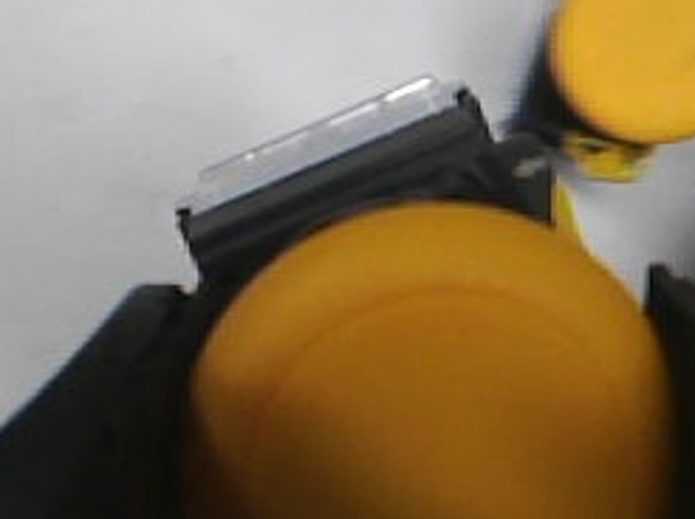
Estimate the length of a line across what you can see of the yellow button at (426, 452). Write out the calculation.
Physical size ≈ 3.8 cm
Edges: (187, 452), (670, 452)
Size in the image = 670 - 187 = 483 px
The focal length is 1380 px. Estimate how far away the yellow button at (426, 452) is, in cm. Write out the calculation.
Distance = focal length · physical size / size in the image = 1380 · 3.8 / 483 = 10.9 cm
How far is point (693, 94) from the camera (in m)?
0.251
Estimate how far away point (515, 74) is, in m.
0.322
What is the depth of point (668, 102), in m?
0.250
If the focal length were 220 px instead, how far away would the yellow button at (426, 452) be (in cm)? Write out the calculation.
Distance = focal length · physical size / size in the image = 220 · 3.8 / 483 = 1.7 cm
